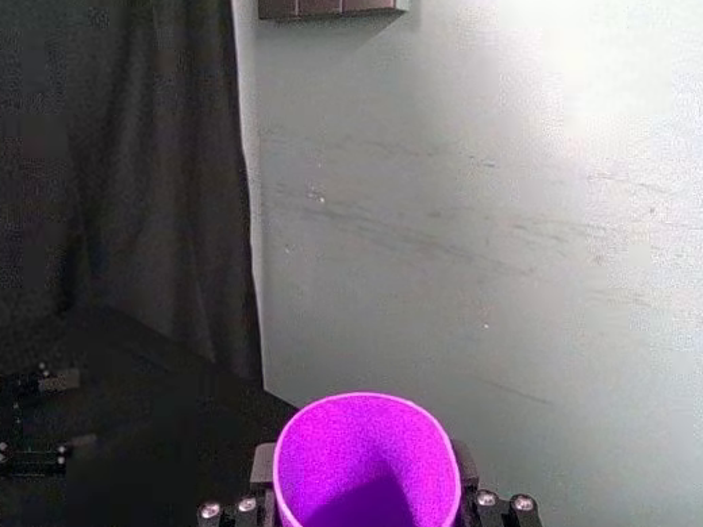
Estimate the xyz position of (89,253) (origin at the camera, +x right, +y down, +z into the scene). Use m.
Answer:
(-0.448, -0.017, 0.888)

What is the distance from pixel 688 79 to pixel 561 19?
0.503 feet

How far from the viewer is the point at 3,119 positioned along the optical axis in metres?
0.75

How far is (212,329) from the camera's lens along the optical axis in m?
1.03

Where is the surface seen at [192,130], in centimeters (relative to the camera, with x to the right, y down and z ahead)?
(-27.9, -23.4, 92.3)

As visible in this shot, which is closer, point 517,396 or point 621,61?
point 621,61

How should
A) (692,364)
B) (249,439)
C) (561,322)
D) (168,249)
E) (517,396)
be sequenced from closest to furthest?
1. (249,439)
2. (692,364)
3. (561,322)
4. (517,396)
5. (168,249)

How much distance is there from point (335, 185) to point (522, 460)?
52.0 cm

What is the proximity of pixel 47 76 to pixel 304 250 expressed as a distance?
0.49 m

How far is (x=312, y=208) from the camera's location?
0.94 meters

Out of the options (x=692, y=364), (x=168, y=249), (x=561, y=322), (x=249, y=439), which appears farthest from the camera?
(x=168, y=249)

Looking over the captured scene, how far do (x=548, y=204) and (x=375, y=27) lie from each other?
35.7cm

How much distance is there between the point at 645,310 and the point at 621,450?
0.20 meters

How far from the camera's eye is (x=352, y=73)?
0.82 meters

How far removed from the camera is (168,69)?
88.0cm

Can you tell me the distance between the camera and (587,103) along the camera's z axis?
0.64 metres

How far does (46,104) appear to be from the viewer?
787 millimetres

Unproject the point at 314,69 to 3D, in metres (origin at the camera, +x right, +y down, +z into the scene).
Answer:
(-0.061, -0.315, 0.864)

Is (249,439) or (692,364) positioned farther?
(692,364)

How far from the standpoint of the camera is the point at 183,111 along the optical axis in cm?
90.9

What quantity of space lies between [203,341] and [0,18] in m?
0.62

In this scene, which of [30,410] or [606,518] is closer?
[30,410]

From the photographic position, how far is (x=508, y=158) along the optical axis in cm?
70.9
